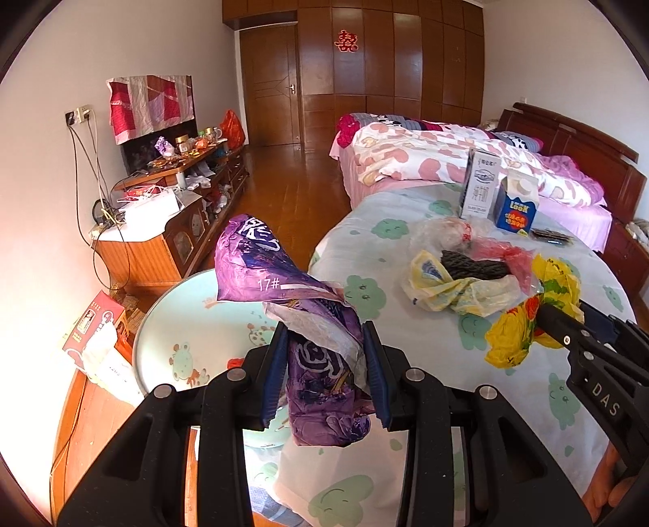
How far is the pale green bin at pixel (190, 324) from where the picture was taken? Answer in a sentence.

From the viewpoint of this photo, the pale green bin at pixel (190, 324) is 12.5 in away.

From the camera, how far is the point at (357, 245)? Answer in a sentence.

Relative to the camera, the point at (357, 245) sits at a depth of 12.9 in.

The point at (307, 236) vs the point at (127, 285): is the first one nearer the camera? Write 1 for yes and 0 for no.

0

Report the point-to-point distance between the pale green bin at pixel (190, 324) and the purple wrapper at pixel (312, 336). Answer in a sentence.

The distance from the pale green bin at pixel (190, 324) to the purple wrapper at pixel (312, 336) is 11.4 in.

How much farther from the viewer is the point at (247, 93) than the purple wrapper at pixel (312, 336)? Answer in a sentence.

The extra depth of the point at (247, 93) over the purple wrapper at pixel (312, 336) is 115.5 in.

What's the depth to the point at (201, 127)? Answer in a sentence.

In camera coordinates, the point at (201, 127) has a depth of 81.0 in.

How long would a straight line from the point at (347, 108) to the point at (307, 236) be? Answer in a sentence.

Taking depth into account, the point at (347, 108) and the point at (307, 236) are 93.2 in apart.

How far does the point at (350, 382) lie from the point of view of this shot? Tell me briefly.

The point at (350, 382) sits 4.0 in from the camera.

